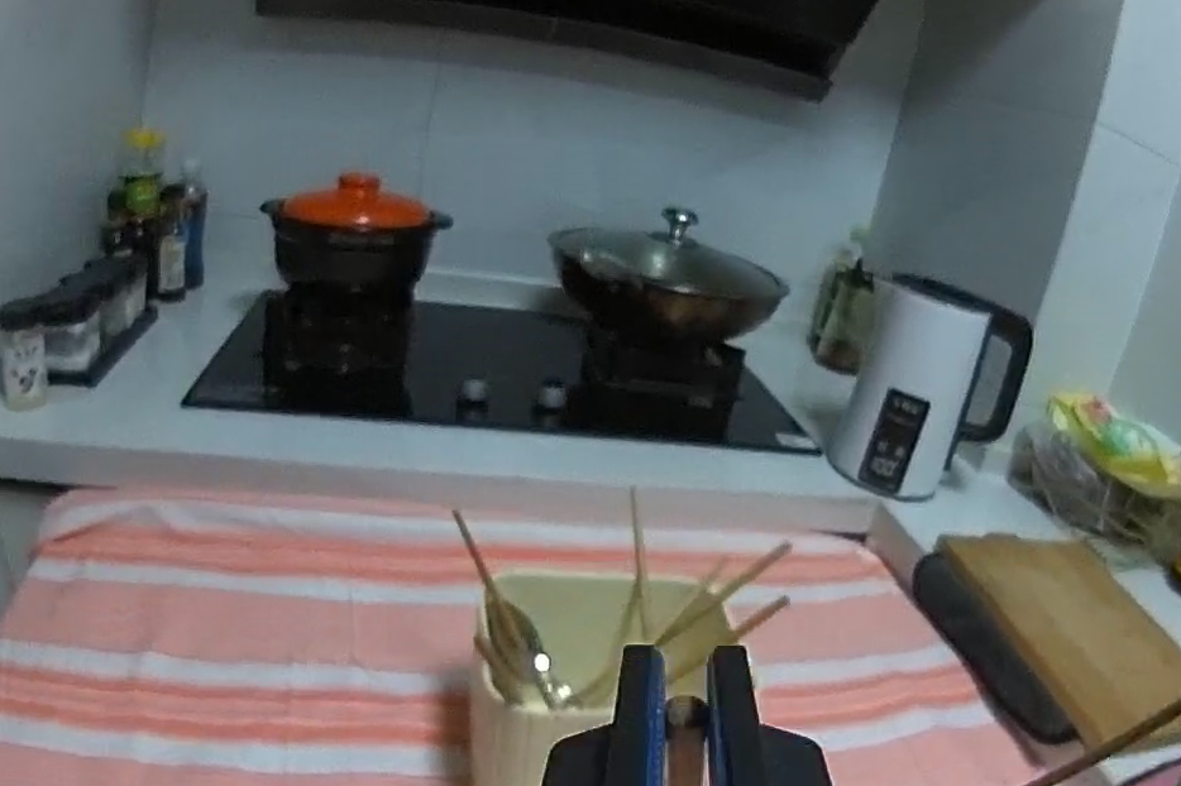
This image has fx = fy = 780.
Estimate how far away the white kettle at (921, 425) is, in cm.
88.8
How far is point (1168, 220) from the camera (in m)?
0.91
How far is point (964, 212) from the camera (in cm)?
108.8
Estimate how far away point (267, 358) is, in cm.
84.3
